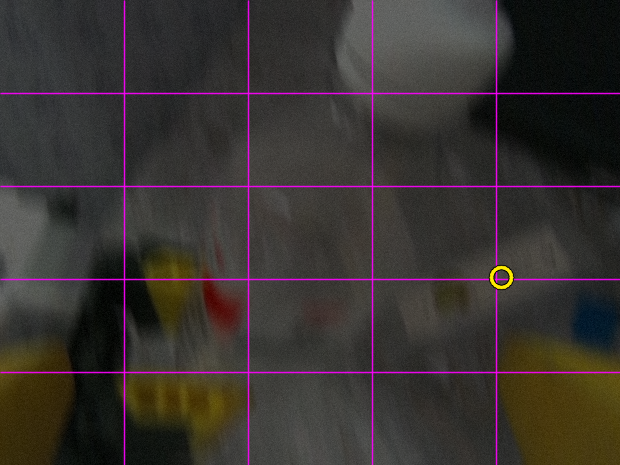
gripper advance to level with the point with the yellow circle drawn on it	0.185 m
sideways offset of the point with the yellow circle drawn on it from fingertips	right by 0.158 m
